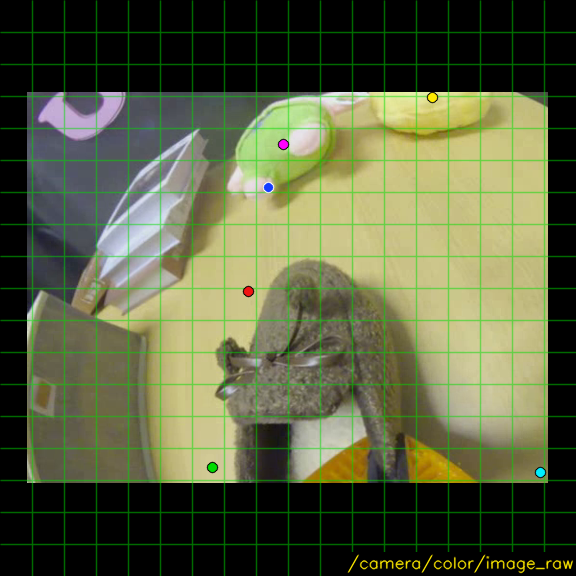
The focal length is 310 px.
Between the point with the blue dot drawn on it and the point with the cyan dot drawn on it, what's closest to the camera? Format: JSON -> {"answer": "point with the cyan dot drawn on it"}
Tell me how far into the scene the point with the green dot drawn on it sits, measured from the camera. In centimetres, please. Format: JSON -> {"answer_cm": 27.3}
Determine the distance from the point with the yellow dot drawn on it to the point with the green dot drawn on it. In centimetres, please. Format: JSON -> {"answer_cm": 52.7}
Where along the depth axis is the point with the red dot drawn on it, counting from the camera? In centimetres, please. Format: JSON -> {"answer_cm": 35.5}
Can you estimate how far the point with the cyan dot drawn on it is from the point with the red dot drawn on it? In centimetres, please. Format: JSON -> {"answer_cm": 33.8}
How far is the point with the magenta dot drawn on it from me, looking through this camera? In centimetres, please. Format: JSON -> {"answer_cm": 34.7}
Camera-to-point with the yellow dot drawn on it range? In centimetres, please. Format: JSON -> {"answer_cm": 28.4}
